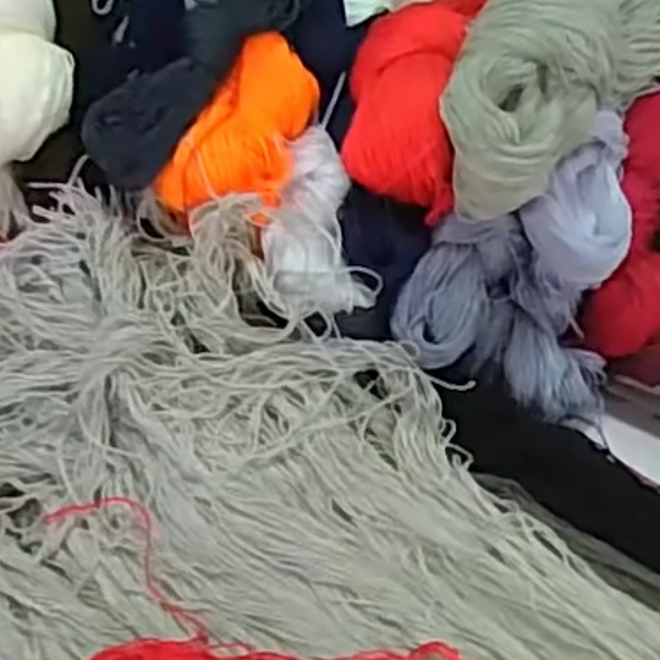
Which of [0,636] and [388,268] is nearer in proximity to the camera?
[0,636]

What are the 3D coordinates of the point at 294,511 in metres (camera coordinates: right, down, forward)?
(-0.016, 0.083, 0.454)

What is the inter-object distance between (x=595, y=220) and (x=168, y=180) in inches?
8.69

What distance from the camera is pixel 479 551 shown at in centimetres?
44.8

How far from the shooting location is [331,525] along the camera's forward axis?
0.45 meters

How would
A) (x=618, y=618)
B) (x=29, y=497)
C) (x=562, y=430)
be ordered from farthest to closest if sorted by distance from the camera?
1. (x=562, y=430)
2. (x=29, y=497)
3. (x=618, y=618)

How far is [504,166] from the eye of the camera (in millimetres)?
458

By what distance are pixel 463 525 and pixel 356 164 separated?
18.9cm

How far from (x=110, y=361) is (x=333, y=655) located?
16.8 cm

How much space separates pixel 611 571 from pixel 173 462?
0.21m

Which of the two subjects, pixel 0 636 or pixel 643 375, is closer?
pixel 0 636

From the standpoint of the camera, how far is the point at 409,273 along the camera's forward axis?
50.8cm

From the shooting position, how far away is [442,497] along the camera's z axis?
0.46 meters

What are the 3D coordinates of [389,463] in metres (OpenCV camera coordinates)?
(0.029, 0.064, 0.473)

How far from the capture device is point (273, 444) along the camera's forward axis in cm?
46.4

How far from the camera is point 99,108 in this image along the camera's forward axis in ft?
1.56

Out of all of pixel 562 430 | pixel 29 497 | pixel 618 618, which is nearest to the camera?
pixel 618 618

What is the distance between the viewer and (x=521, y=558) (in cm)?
44.4

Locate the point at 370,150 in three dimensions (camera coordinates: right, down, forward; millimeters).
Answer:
(21, -89, 500)

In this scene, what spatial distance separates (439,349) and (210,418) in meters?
0.12

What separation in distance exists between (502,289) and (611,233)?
6.8 cm

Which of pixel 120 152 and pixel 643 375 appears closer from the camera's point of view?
pixel 120 152

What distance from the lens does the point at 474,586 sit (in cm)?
43.3
